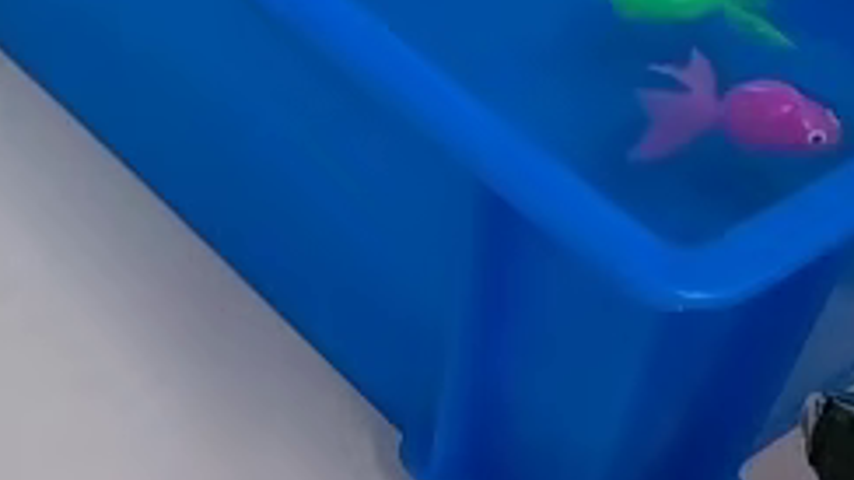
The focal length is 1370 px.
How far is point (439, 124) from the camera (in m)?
0.18
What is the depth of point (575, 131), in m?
0.28
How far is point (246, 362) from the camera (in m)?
0.25
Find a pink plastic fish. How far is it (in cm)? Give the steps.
Position in the image: (771, 117)
Endpoints: (647, 107), (815, 100)
Apparent span = √((815 − 647)² + (107 − 100)²) = 168 px
True span ≈ 3.3 cm
Depth = focal length × true span ÷ apparent span = 1370 × 3.3 ÷ 168 = 26.9 cm
